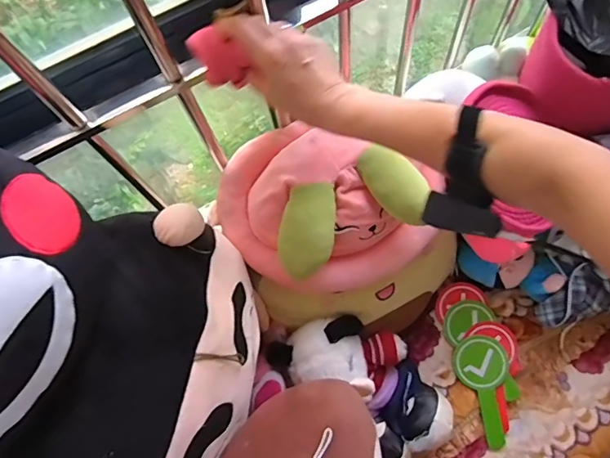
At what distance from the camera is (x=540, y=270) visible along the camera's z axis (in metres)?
0.82

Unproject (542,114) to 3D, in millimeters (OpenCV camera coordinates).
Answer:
(392, -188, 742)

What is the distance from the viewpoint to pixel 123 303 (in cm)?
51.4

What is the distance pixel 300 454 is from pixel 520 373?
56.2 centimetres

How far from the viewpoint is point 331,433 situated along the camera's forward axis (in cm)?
49.8

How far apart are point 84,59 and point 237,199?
0.910 feet

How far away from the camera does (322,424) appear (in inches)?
20.01

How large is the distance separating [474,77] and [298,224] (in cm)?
41.6

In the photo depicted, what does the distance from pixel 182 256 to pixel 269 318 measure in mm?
249

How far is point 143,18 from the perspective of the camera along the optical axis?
1.469ft

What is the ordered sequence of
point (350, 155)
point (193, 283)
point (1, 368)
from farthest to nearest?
point (350, 155) > point (193, 283) > point (1, 368)

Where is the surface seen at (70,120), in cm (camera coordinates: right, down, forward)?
(-24.1, -11.2, 50.3)

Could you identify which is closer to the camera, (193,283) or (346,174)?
(193,283)

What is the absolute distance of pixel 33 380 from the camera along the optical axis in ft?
1.39

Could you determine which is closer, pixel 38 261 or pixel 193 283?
pixel 38 261

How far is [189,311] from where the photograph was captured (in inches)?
21.90

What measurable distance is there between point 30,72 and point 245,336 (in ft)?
1.22

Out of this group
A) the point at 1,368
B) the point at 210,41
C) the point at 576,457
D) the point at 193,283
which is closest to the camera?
the point at 1,368

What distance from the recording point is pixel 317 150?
646mm

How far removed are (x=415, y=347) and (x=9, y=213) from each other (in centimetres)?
70.6

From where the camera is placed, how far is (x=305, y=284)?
71.7 cm

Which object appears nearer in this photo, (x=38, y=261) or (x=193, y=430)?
(x=38, y=261)

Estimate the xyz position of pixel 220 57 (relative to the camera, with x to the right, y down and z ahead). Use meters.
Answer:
(-0.088, -0.180, 0.501)
